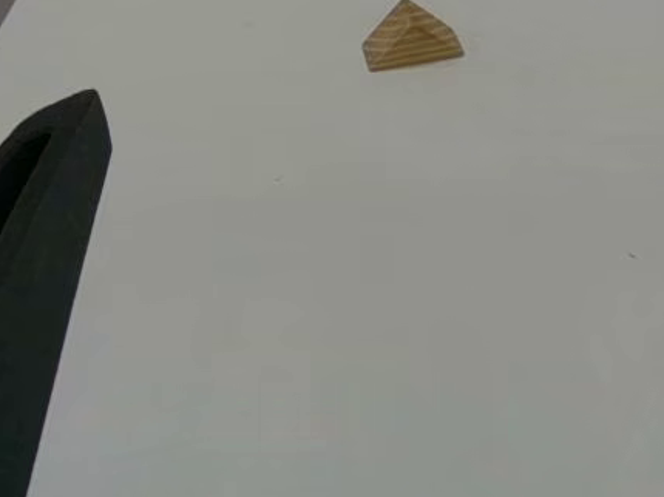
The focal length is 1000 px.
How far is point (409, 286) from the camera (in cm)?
38.8
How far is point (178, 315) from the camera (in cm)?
38.3
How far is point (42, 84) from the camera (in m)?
0.50
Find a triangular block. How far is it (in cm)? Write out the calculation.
Location: (413, 37)
Endpoints: (366, 39), (446, 25)
Size in pixels = sqrt((446 - 366)^2 + (39 - 25)^2) = 81 px
True size ≈ 4.1 cm
Distance = focal length * true size / size in pixels = 1000 * 4.1 / 81 = 50.6 cm
